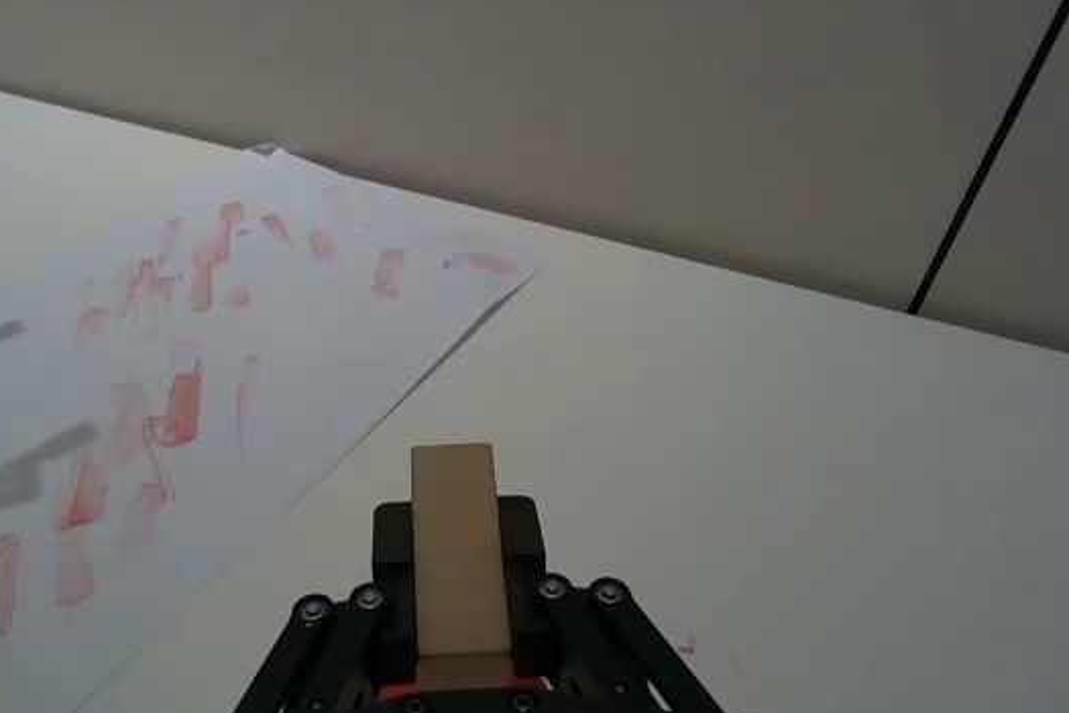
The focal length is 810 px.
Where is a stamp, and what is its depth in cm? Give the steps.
Location: (455, 542)
Edge pixels: (413, 568), (507, 564)
Span in pixels = √((507 - 413)² + (568 - 564)²) = 94 px
Real span ≈ 1.8 cm
Depth = focal length · real span / span in pixels = 810 · 1.8 / 94 = 15.5 cm
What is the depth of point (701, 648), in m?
0.270
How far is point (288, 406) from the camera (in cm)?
35.6
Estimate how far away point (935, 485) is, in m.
0.326
